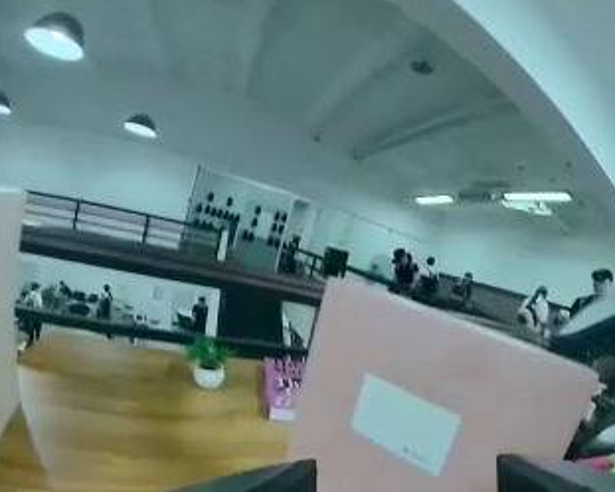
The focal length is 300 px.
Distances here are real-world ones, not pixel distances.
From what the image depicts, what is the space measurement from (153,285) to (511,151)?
7081 millimetres

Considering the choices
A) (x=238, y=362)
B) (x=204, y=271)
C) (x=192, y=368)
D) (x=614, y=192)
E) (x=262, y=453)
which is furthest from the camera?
(x=614, y=192)

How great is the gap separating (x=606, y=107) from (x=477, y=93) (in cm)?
204.8

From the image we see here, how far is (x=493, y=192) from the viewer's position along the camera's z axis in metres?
4.47

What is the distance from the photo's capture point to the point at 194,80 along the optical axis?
218.82 inches

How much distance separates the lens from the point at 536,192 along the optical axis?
3623 millimetres

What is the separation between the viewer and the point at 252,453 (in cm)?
42.7

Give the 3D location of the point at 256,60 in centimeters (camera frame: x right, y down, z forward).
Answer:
(-87.8, -278.5, 449.0)

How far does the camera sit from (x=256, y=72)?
4.83 m

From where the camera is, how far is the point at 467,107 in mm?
3421

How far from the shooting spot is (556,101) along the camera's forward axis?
3.641 ft

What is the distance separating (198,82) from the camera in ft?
18.50

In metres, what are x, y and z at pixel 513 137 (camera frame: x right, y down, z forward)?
(2.647, -1.640, 3.445)

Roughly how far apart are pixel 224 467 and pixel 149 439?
13.1 centimetres

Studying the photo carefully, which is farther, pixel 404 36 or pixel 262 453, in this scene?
pixel 404 36

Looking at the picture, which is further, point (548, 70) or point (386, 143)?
point (386, 143)

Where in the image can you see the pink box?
(432,445)

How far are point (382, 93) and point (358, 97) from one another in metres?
0.48
